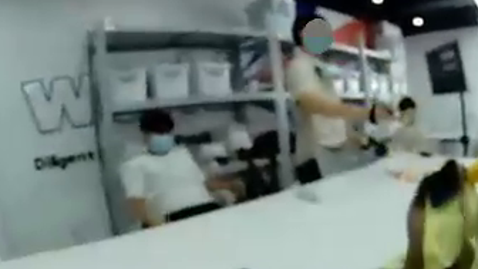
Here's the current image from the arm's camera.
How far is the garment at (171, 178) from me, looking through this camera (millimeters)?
Around 1785mm.
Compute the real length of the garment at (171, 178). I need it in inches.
I'd say 20.1in.
